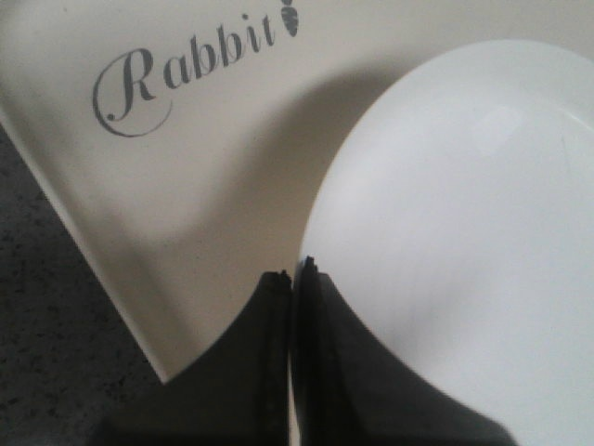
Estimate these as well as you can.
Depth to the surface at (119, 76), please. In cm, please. Somewhere near 17.8 cm.
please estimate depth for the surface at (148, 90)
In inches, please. About 7.1 in from the camera.
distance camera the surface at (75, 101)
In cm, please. Estimated at 17.1 cm.
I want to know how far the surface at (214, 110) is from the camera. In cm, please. About 18.7 cm.
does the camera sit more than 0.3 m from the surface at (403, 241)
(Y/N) N
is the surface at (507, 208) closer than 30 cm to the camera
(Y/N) Y
